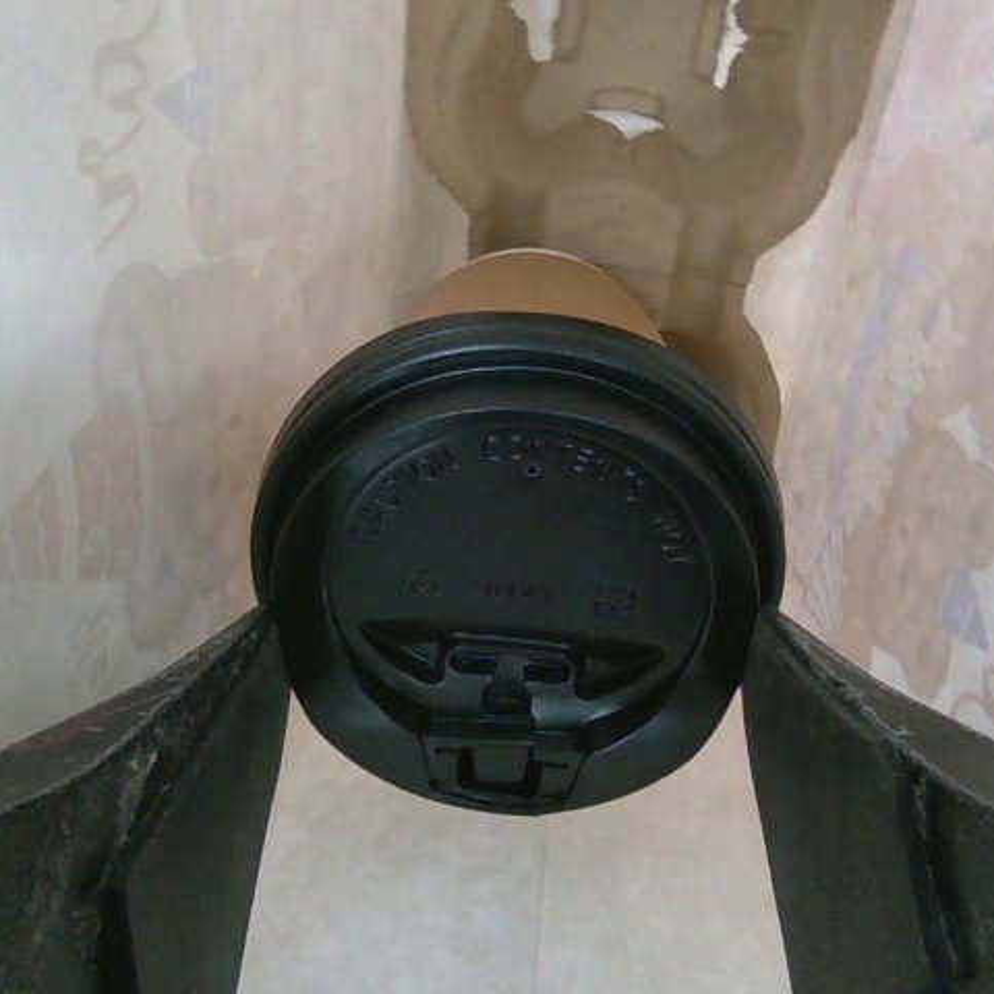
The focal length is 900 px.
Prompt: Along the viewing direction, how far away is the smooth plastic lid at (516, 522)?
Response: It's roughly 13.1 centimeters from the lens.

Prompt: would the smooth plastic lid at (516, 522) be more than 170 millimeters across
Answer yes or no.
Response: no

